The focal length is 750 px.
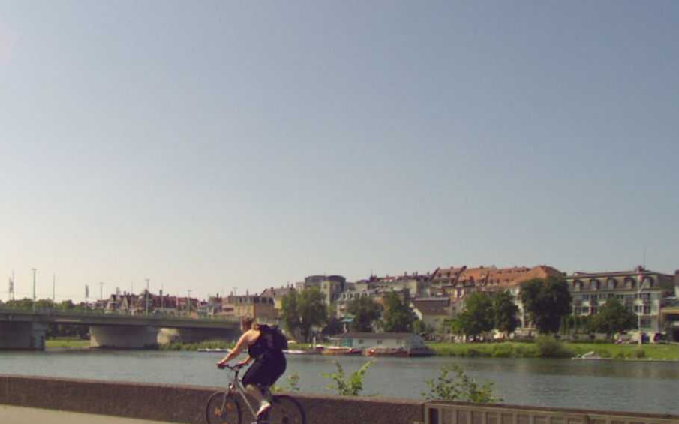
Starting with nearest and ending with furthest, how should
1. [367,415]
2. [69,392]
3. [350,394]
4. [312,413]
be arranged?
[312,413], [367,415], [350,394], [69,392]

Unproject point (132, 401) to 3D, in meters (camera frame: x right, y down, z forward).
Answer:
(-3.53, 3.14, 12.31)

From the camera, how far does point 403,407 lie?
9.90 m

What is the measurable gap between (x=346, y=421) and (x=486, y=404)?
7.95 feet

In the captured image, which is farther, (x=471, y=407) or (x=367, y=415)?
(x=471, y=407)

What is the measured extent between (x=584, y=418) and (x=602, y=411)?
0.20m

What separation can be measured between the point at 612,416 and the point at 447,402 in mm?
1908

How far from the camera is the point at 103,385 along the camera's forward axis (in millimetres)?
13215

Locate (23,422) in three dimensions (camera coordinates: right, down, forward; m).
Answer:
(-5.57, 3.61, 12.28)

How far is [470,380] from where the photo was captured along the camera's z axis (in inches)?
441

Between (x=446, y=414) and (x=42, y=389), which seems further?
(x=42, y=389)

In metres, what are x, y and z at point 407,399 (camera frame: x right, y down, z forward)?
(0.89, 2.45, 10.20)

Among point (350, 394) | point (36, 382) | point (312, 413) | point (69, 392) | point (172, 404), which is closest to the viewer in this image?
point (312, 413)

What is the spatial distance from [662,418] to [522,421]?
142cm

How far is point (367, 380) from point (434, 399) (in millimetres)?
1102

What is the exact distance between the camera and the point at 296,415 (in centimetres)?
959

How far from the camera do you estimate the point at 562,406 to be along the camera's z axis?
361 inches

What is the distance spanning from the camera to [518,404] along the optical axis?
30.9 ft

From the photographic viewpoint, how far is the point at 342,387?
1129 centimetres

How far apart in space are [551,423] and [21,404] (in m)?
9.97

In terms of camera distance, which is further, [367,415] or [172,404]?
[172,404]

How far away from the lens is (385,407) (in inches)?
393

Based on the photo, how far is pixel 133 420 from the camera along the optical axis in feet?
40.2
